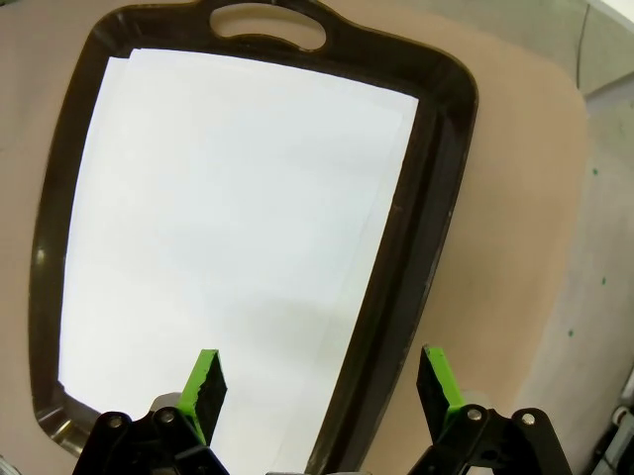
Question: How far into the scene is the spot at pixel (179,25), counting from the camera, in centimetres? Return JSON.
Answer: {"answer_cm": 20.7}

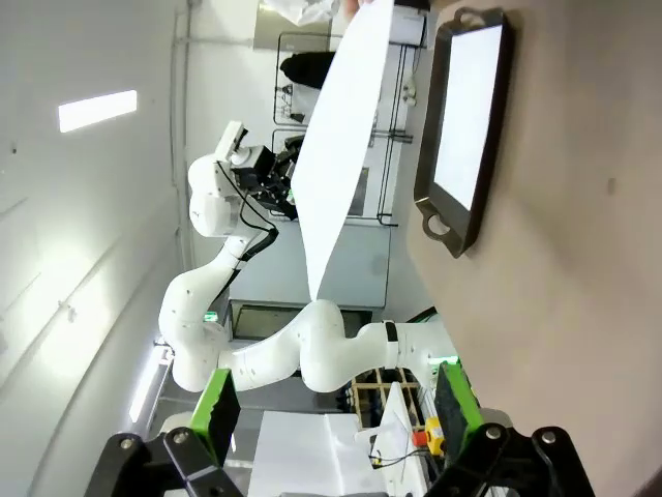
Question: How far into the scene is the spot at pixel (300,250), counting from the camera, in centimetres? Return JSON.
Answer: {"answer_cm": 539.4}

